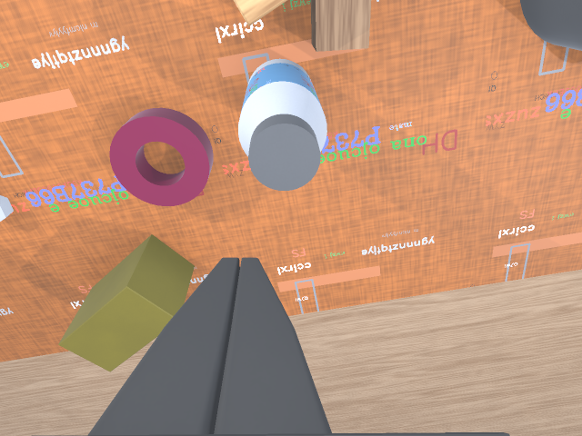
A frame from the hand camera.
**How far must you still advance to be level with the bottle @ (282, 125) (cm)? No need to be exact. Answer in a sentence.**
Ignoring sideways offset, the bottle @ (282, 125) is ahead of the fingertips along the tool axis by 7 centimeters.

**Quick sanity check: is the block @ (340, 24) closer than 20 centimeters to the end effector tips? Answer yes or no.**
yes

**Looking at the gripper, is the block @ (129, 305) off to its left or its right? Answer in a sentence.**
Compared with the jaws, the block @ (129, 305) is off to the left.

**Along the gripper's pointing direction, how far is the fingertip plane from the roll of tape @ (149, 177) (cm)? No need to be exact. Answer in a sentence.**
To be level with the roll of tape @ (149, 177), the gripper must still advance 16 centimeters.

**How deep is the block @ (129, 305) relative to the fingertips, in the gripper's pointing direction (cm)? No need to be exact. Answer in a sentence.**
The remaining forward travel before the fingers are even with the block @ (129, 305) is 11 centimeters.

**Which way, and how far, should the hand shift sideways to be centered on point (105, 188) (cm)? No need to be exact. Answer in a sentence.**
The arm's lateral step to align the jaws with point (105, 188) is 12 centimeters left.

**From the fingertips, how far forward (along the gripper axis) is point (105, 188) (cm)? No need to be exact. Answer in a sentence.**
The approach depth from the fingertips to point (105, 188) is about 18 centimeters.

